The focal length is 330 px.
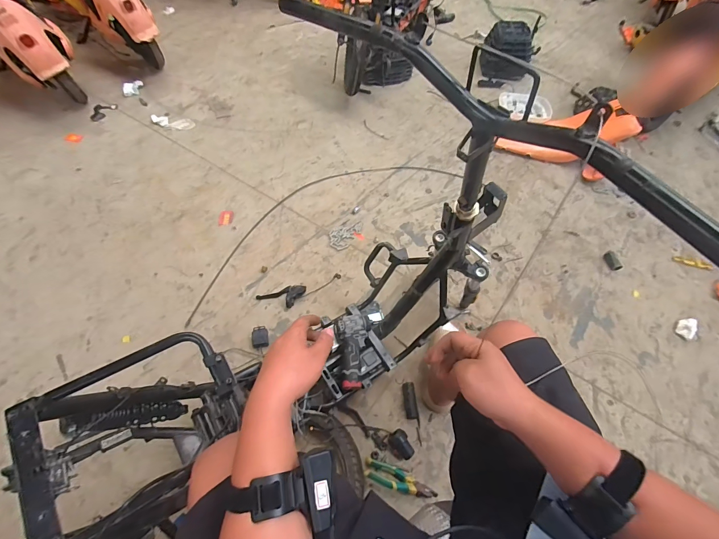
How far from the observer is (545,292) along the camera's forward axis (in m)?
1.203

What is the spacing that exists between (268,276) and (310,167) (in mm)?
592

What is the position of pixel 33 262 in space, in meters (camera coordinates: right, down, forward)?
(-1.139, -0.025, 1.145)

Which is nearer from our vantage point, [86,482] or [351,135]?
[86,482]

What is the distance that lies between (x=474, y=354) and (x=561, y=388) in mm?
176

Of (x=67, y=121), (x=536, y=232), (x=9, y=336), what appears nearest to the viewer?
(x=9, y=336)

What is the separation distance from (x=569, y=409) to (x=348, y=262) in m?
0.878

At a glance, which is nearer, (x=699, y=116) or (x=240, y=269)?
(x=240, y=269)

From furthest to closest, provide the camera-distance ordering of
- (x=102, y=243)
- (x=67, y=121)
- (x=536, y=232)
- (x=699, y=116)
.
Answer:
(x=699, y=116), (x=67, y=121), (x=536, y=232), (x=102, y=243)

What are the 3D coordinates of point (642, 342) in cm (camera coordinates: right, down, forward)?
(95.9, 24.8, 111.0)

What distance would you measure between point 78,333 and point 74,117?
1.226 m

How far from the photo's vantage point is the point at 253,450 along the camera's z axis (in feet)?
1.122

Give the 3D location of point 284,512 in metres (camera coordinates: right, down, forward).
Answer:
(-0.073, 0.238, 0.321)

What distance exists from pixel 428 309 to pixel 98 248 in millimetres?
1219

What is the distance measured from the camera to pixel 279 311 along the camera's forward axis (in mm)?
1106

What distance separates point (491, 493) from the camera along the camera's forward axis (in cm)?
42.7

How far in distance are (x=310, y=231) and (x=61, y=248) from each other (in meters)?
0.888

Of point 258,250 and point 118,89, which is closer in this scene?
point 258,250

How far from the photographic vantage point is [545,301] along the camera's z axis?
118.1 cm

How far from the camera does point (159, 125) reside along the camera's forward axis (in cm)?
162.1

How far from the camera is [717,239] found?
0.242 m

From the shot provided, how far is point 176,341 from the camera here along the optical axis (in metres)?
0.574

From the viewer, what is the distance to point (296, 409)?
803 mm
